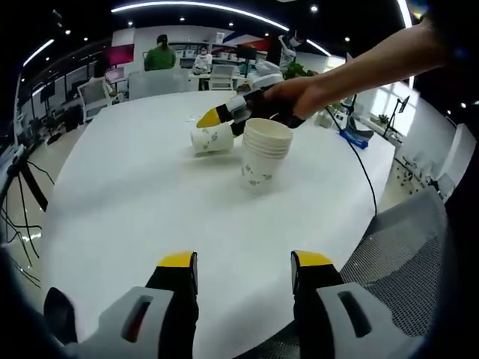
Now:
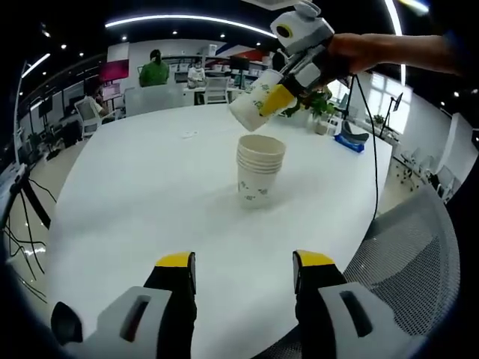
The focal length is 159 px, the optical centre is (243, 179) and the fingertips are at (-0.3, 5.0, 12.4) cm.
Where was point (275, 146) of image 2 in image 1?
[282, 130]
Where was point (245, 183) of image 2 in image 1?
[250, 167]
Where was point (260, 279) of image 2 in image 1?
[259, 267]
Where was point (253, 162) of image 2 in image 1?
[260, 145]
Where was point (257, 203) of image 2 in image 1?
[260, 188]
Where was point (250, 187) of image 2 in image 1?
[254, 171]
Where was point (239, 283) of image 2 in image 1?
[239, 272]
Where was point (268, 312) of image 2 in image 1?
[266, 303]
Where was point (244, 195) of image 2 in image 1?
[248, 180]
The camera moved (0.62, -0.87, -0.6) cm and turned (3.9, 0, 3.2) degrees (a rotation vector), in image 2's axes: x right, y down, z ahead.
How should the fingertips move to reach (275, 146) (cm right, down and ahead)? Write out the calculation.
Match in image 1: (282, 130)
Lens distortion: small
Corrected for the turn = (282, 130) rotated by (-3.9, 0, -3.2) degrees = (279, 140)
Parallax in y = 140 - 146 = -6 px, too small to triangulate
Estimated depth ~ 26.4 cm
Right of the camera ~ 5.4 cm
Down from the camera ~ -5.7 cm
From the fingertips = (right, down, depth) - fingertips = (5.4, -5.7, 26.4) - (-0.3, 5.0, 12.4) = (5.7, -10.7, 14.0) cm
Between the fingers? no
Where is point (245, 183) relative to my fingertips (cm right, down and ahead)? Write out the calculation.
Match in image 1: (250, 167)
Lens distortion: small
Corrected for the turn = (250, 167) rotated by (-3.9, 0, -3.2) degrees = (250, 177)
Parallax in y = 177 - 183 = -6 px, too small to triangulate
Estimated depth ~ 25.5 cm
Right of the camera = (x - centre x) * depth / focal length = (245 - 243) * 25.5 / 159 = 0.3 cm
Down from the camera = (y - centre y) * depth / focal length = (183 - 179) * 25.5 / 159 = 0.6 cm
From the fingertips = (right, down, depth) - fingertips = (0.3, 0.6, 25.5) - (-0.3, 5.0, 12.4) = (0.6, -4.4, 13.1) cm
Between the fingers? no
